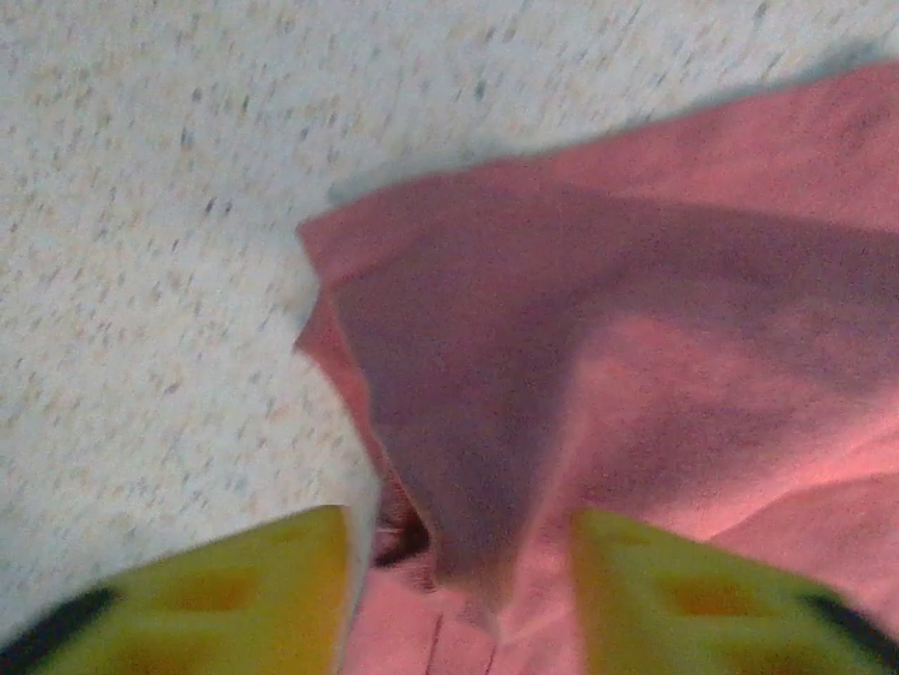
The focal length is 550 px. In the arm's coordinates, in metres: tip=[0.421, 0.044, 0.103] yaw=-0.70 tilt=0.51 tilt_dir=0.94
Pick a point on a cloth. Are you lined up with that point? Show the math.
Cloth: pixel (641, 324)
Where the gripper would land: (467, 457)
Offset right in the image ≈ 0.052 m
Offset up in the image ≈ 0.040 m
Image right, in the arm's axes = (cos(yaw), sin(yaw)) = (cos(-0.70), sin(-0.70)) = (0.765, -0.644)
Image up, in the arm's axes = (-sin(yaw), cos(yaw)) = (0.644, 0.765)
Move = offset right * image right + offset up * image up = 0.052 * (0.765, -0.644) + 0.040 * (0.644, 0.765) = (0.066, -0.003) m
New position = tip + move = (0.421, 0.044) + (0.066, -0.003) = (0.487, 0.041) m
Length of the move = sqrt(0.066^2 + (-0.003)^2) = 0.066 m
Lined up (within 0.02 m)? 0.066 >= 0.02, so no
